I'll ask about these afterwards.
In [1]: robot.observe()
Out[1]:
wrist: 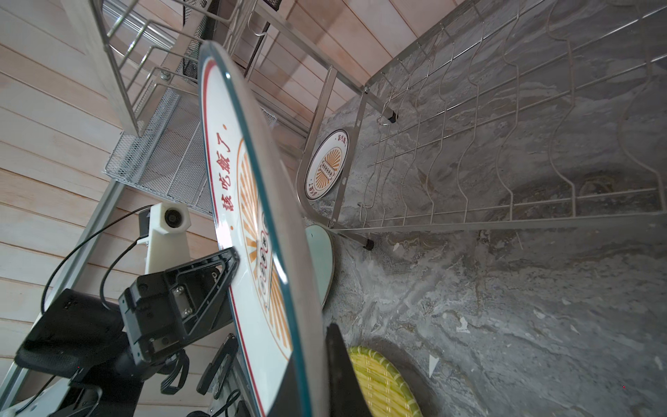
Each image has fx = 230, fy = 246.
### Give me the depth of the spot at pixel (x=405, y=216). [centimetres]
32.9 cm

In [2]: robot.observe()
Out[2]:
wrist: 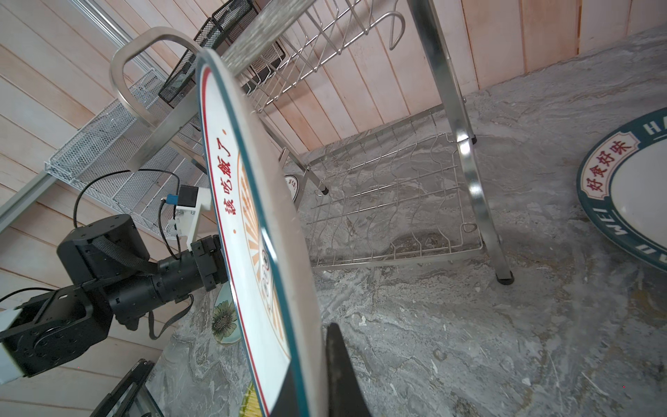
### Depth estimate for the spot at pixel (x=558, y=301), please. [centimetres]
23.5 cm

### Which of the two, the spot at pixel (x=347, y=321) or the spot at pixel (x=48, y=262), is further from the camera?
the spot at pixel (x=48, y=262)

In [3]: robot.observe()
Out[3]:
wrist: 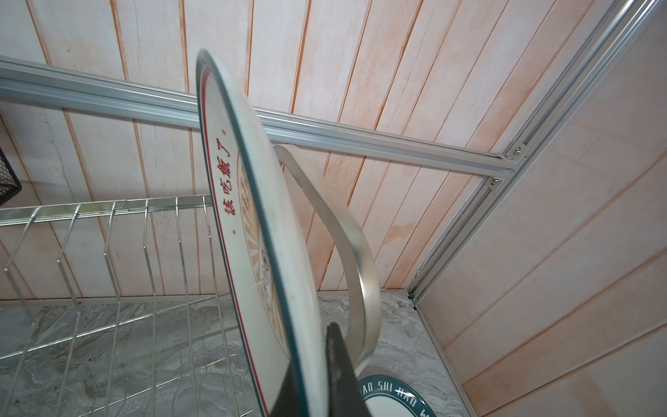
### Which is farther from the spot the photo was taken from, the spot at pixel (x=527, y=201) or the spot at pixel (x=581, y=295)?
the spot at pixel (x=527, y=201)

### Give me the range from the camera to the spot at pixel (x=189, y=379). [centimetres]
38.7 cm

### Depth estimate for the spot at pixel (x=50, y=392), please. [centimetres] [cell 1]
26.2 cm

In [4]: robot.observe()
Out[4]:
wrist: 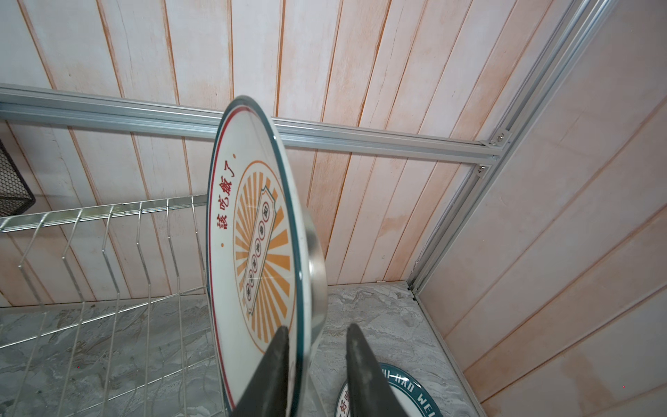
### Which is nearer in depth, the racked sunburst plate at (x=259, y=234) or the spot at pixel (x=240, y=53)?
the racked sunburst plate at (x=259, y=234)

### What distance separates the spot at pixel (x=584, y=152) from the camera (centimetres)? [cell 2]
29.2 cm

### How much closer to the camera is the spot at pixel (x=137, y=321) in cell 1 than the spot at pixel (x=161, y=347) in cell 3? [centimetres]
21.2 cm

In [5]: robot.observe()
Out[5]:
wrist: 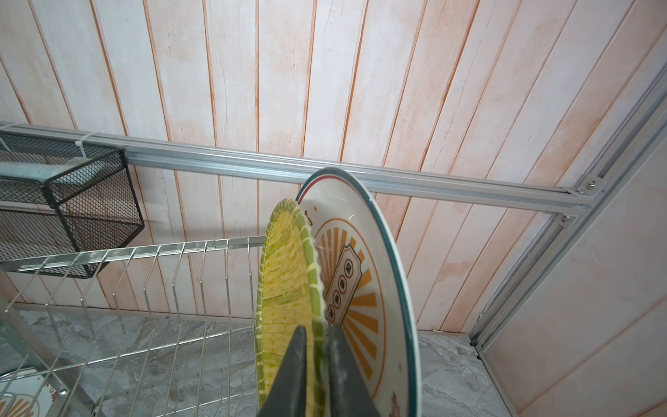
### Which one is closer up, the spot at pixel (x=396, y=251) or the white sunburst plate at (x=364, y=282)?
the spot at pixel (x=396, y=251)

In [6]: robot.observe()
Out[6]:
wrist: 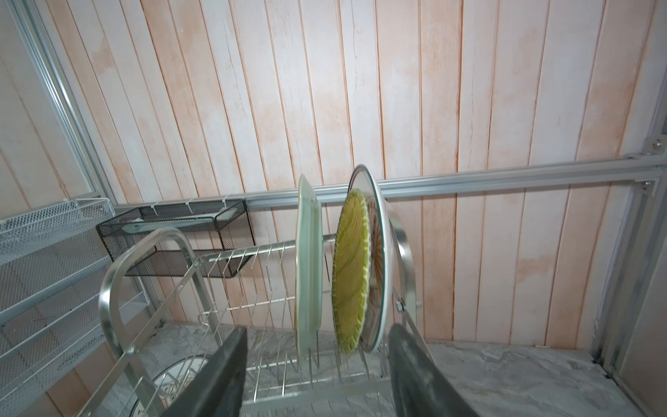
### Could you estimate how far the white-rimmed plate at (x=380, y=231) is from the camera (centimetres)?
20.3 cm

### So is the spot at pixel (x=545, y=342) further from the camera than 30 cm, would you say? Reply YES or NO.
YES

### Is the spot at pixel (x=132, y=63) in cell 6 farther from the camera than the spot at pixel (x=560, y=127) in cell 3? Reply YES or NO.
YES

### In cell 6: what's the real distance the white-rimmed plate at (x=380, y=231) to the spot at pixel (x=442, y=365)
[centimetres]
48.5 cm

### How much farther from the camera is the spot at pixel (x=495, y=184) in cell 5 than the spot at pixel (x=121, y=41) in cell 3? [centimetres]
11.7 cm

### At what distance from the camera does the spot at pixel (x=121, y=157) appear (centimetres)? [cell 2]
60.2 cm

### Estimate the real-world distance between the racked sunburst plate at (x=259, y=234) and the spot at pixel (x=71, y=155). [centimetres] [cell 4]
38.0 cm

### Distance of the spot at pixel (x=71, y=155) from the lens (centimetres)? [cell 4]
34.3 cm

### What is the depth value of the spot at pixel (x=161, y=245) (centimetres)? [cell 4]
45.7 cm

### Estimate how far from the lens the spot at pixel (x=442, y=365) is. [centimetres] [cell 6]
50.8 cm

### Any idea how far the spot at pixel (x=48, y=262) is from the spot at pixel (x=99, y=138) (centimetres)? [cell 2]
30.4 cm

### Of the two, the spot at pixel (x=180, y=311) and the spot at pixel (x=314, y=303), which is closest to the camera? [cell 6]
the spot at pixel (x=314, y=303)

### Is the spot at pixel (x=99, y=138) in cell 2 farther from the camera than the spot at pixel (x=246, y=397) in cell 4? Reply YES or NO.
YES

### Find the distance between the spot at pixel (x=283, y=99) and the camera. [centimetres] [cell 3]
33.7 cm

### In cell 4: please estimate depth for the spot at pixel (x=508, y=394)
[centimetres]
44.4 cm

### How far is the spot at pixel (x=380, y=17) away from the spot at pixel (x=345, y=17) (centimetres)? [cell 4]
5.0 cm

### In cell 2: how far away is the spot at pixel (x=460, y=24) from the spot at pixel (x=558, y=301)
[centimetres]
43.4 cm

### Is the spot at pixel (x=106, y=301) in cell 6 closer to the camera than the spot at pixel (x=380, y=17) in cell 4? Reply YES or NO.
YES

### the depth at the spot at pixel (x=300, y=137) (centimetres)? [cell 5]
38.1 cm

